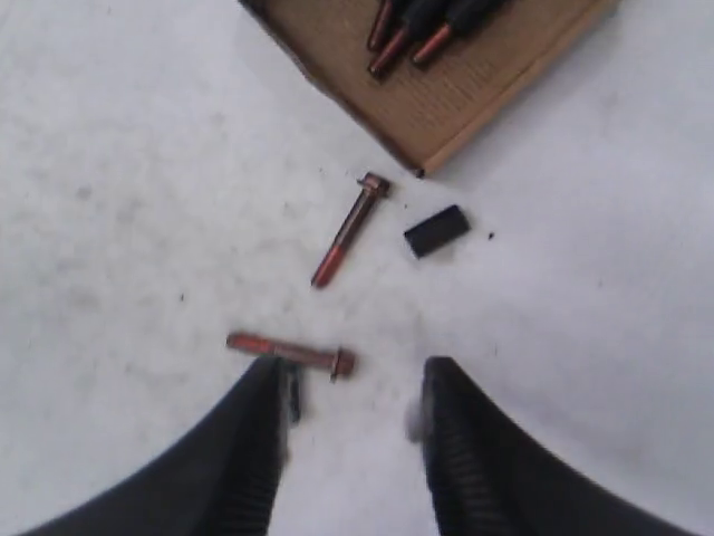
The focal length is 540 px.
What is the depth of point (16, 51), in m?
0.33
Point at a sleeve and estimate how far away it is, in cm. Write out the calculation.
Location: (435, 231)
Opposite edges: (410, 247), (464, 215)
Size in the image = sqrt((464 - 410)**2 + (247 - 215)**2) = 63 px
Actual size ~ 3.3 cm
Distance = focal length * actual size / size in the image = 540 * 3.3 / 63 = 28.3 cm
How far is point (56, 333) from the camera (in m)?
0.33
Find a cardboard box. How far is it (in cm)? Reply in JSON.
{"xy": [474, 94], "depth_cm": 30.5}
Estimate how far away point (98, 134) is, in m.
0.33
